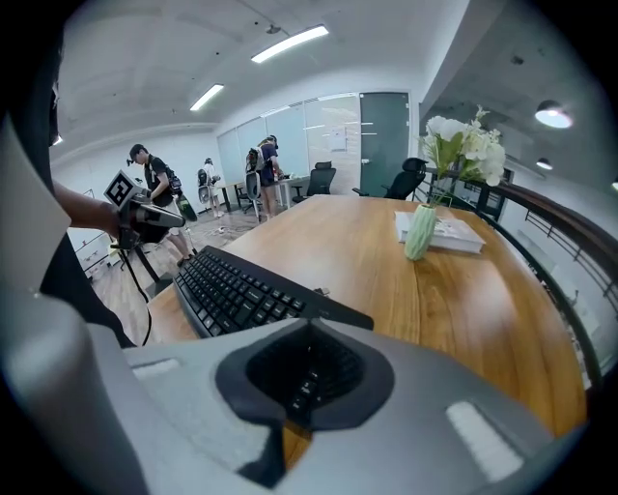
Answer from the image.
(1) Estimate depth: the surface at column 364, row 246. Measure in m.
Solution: 0.382 metres.
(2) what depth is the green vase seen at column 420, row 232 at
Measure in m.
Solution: 0.265 metres.
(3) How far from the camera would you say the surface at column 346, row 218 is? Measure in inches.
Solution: 21.9 inches.
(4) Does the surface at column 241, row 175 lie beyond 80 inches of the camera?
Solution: Yes.
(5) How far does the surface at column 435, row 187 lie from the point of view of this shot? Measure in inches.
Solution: 60.4 inches.
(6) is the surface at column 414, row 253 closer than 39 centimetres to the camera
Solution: Yes.
